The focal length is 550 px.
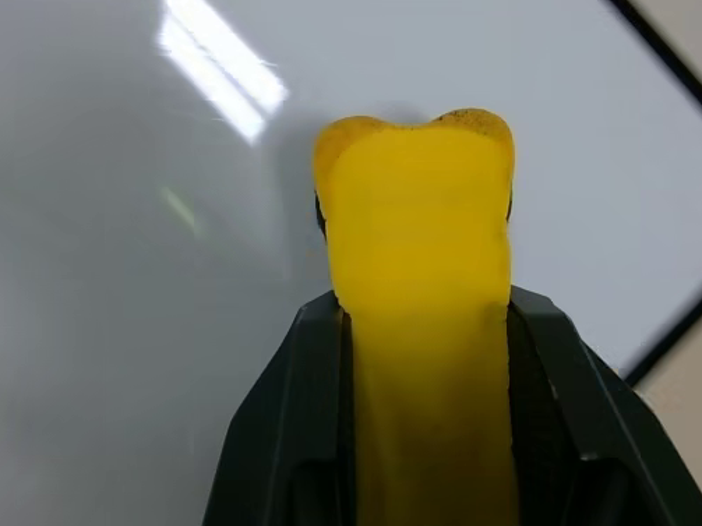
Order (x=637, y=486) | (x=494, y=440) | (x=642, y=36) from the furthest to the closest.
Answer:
(x=642, y=36) → (x=494, y=440) → (x=637, y=486)

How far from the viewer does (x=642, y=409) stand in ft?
0.219

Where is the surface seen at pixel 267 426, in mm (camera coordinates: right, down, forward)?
(-10, 20, 66)

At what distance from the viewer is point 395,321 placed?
0.281ft

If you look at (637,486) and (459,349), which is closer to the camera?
(637,486)

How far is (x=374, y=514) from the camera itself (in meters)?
0.078

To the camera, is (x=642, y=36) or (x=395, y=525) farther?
(x=642, y=36)

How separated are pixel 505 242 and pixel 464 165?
0.015 metres

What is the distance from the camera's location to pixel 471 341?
8.6cm

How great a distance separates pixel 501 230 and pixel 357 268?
0.087 feet

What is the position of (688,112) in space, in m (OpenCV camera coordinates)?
(0.075, -0.033, 0.118)

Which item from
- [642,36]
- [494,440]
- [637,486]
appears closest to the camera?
[637,486]

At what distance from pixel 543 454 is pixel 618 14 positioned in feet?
0.324

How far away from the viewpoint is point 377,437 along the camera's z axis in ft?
0.271

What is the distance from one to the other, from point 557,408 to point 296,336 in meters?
0.036

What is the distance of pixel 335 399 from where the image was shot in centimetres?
6.9

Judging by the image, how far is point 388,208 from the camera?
3.49 inches

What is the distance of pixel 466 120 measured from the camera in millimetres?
94

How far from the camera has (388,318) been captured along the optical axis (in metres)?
0.085

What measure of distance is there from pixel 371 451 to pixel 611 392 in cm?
3.5

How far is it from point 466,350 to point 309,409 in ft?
0.097

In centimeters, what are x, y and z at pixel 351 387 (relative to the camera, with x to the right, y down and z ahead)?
(0.0, 1.8, 7.8)
